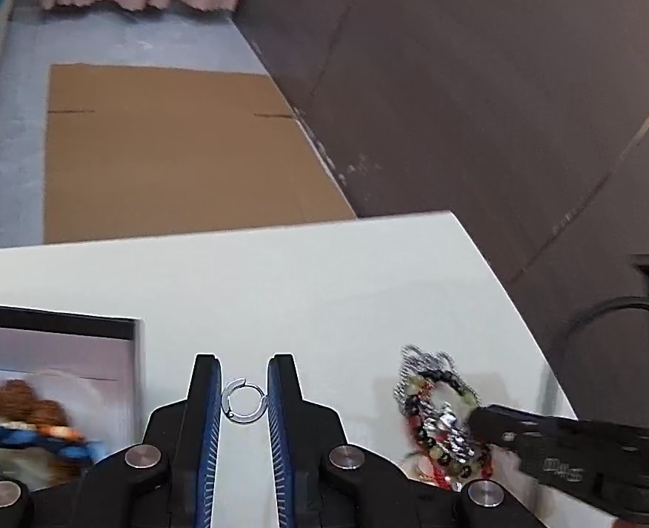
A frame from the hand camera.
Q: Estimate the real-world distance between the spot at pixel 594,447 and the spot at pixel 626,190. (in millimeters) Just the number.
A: 548
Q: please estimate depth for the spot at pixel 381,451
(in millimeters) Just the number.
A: 242
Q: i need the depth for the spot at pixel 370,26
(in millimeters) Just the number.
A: 974
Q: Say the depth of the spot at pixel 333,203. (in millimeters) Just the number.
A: 1092
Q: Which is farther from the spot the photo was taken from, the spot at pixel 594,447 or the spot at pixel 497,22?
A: spot at pixel 497,22
